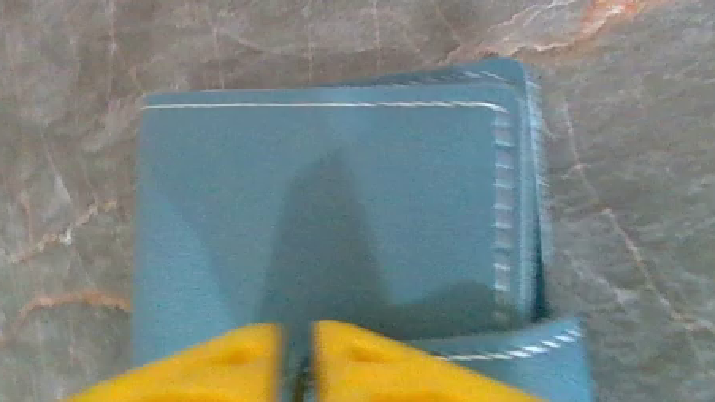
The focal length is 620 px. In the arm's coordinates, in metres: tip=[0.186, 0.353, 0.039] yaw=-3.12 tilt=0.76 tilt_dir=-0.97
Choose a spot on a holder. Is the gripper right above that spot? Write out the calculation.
Holder: at (327, 206)
Going straight down, the gripper lands at: (313, 350)
Gap right in the image ~ 0.001 m
Gap up in the image ~ 0.022 m
Image right, in the arm's axes = (cos(yaw), sin(yaw)) = (cos(-3.12), sin(-3.12)) = (-1.000, -0.022)
Image up, in the arm's axes = (-sin(yaw), cos(yaw)) = (0.022, -1.000)
Move = gap right * image right + gap up * image up = 0.001 * (-1.000, -0.022) + 0.022 * (0.022, -1.000) = (-0.001, -0.022) m
Target = tip + move = (0.186, 0.353) + (-0.001, -0.022) = (0.185, 0.331) m
Length of the move = sqrt((-0.001)**2 + (-0.022)**2) = 0.022 m
Lined up (within 0.02 m)? 0.022 >= 0.02, so no
